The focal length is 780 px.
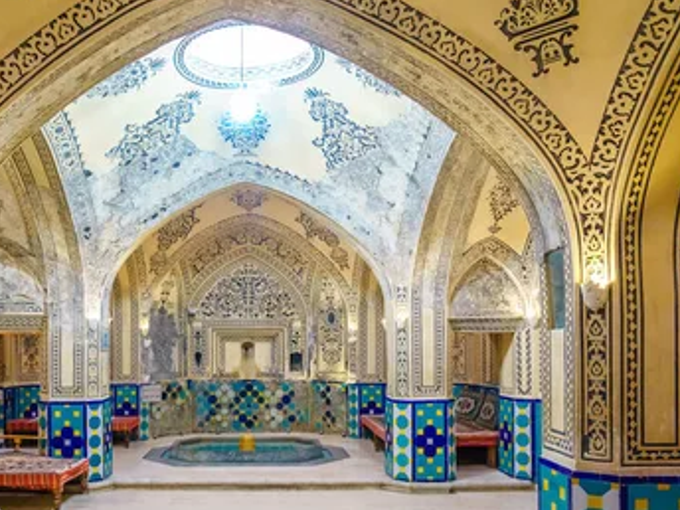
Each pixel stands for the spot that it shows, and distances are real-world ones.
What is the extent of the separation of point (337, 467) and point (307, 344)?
3.70 meters

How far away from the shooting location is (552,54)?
14.7 ft

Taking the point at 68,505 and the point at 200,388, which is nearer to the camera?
the point at 68,505

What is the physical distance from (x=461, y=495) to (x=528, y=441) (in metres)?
1.18

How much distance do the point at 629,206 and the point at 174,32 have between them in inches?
113

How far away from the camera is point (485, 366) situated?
12.5 m

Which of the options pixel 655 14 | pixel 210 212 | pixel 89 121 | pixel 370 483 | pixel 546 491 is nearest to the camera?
pixel 655 14

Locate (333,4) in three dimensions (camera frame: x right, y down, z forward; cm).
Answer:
(-5, -139, 441)

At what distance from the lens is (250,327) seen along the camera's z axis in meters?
13.8

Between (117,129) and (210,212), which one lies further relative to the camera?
(210,212)

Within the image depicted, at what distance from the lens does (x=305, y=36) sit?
4917 mm

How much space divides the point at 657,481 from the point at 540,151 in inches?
77.6

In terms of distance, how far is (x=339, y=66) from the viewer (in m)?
8.07

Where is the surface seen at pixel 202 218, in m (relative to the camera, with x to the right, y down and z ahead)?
(-2.17, -0.58, 12.21)

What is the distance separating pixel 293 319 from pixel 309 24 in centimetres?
950

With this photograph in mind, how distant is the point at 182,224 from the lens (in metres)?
12.2

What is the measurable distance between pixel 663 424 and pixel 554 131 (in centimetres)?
177

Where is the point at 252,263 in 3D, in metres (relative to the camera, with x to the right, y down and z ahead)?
(-1.56, 0.16, 13.75)

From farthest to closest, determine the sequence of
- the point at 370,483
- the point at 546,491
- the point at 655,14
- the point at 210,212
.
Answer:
the point at 210,212
the point at 370,483
the point at 546,491
the point at 655,14

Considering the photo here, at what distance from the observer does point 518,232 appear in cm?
939

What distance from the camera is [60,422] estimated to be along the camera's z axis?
902cm

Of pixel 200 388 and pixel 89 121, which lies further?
pixel 200 388

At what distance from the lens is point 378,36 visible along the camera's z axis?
4.56m
